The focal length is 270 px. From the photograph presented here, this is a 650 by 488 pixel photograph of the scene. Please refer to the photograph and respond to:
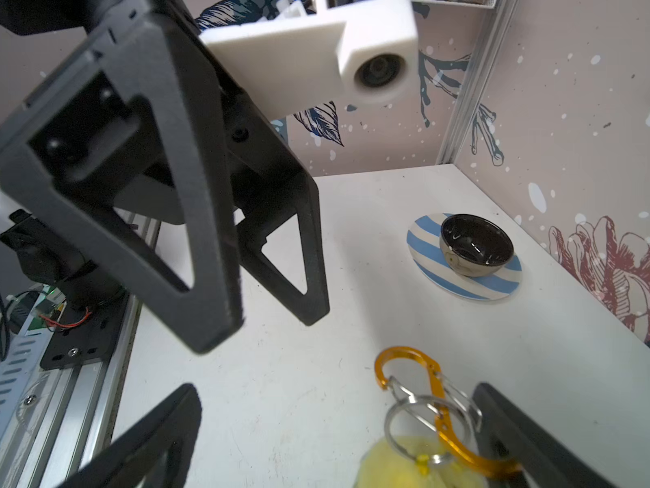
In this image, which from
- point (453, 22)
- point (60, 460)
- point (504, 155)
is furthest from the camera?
point (504, 155)

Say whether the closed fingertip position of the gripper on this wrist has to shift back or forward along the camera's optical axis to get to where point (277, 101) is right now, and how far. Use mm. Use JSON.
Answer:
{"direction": "forward", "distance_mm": 38}

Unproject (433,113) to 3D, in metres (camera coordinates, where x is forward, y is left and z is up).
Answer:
(0.680, -0.274, 0.307)

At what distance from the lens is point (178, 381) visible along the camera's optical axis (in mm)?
332

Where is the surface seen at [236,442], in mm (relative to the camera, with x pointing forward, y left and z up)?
(292, 92, -194)

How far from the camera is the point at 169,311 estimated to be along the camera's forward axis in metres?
0.070

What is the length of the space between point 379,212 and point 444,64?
363 mm

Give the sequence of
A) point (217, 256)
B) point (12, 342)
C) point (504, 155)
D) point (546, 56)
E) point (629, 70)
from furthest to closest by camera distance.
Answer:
point (504, 155) > point (546, 56) > point (629, 70) > point (12, 342) > point (217, 256)

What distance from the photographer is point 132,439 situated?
70mm

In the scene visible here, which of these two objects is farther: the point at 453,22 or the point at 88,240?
the point at 453,22

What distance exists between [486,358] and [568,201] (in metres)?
0.355

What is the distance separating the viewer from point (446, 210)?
1.936 feet

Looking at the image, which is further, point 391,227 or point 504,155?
point 504,155

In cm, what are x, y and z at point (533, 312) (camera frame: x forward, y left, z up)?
(42.0, -32.8, -10.0)

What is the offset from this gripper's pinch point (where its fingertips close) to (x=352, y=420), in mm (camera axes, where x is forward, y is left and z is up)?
(214, -27, -135)

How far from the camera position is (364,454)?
11.33 inches

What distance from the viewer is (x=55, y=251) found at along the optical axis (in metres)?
0.307

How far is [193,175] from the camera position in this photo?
71 millimetres

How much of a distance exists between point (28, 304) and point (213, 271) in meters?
0.479

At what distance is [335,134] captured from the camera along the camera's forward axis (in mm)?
656

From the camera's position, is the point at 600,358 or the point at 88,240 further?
the point at 600,358

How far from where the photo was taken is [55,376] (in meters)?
0.327

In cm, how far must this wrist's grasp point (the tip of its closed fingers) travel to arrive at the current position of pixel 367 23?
12.5

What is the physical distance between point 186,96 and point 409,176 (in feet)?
2.181

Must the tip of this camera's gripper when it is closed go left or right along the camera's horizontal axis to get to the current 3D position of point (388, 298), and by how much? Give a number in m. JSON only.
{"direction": "right", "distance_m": 0.095}

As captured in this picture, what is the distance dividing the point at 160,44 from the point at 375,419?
349 mm

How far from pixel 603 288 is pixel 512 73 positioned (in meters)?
0.439
